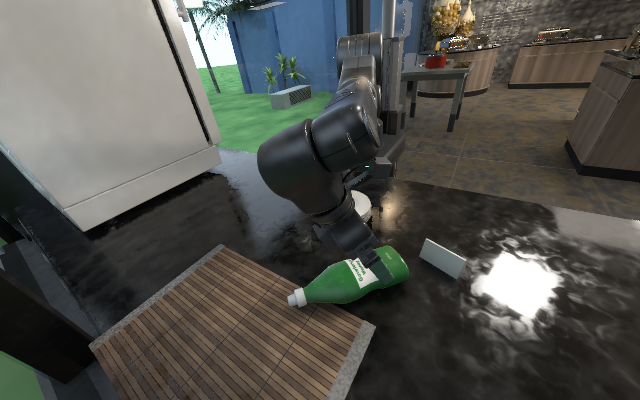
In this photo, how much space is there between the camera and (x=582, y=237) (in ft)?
1.599

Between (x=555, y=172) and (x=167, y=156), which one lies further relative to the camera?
(x=555, y=172)

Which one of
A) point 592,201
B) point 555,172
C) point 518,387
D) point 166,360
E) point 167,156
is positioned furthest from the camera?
point 555,172

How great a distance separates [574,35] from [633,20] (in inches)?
30.46

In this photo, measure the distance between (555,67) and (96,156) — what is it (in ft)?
23.767

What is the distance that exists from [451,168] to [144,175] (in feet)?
8.935

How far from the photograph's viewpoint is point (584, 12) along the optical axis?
4.648 meters

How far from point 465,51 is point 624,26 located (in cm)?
307.3

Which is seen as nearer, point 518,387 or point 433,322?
point 518,387

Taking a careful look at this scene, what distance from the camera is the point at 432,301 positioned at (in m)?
0.407

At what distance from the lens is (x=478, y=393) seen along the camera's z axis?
299 mm

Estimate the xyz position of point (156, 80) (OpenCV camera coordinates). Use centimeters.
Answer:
(-51.1, -37.3, 71.7)

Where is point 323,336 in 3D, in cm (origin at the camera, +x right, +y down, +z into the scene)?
(0.6, 22.3, 37.5)

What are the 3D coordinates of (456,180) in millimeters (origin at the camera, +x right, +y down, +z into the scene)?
(1387, -198, 2332)

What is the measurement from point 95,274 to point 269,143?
61.6cm

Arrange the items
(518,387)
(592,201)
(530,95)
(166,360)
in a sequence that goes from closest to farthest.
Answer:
(518,387), (166,360), (592,201), (530,95)

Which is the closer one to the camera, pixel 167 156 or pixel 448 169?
pixel 167 156

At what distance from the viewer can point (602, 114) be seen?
6.580 feet

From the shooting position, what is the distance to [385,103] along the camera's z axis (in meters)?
1.046

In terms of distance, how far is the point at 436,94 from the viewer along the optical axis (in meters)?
5.233

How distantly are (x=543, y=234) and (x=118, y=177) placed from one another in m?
1.124

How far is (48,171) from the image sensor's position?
0.572 metres

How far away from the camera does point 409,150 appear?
10.039ft
